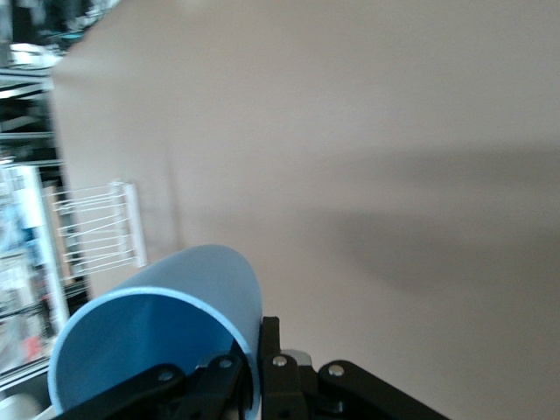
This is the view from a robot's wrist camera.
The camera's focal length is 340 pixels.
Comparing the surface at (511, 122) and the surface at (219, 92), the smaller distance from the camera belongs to the surface at (511, 122).
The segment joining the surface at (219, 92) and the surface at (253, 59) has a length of ten centimetres.
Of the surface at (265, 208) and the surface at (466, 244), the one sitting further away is the surface at (265, 208).
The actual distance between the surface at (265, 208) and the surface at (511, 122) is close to thirty-two centimetres.
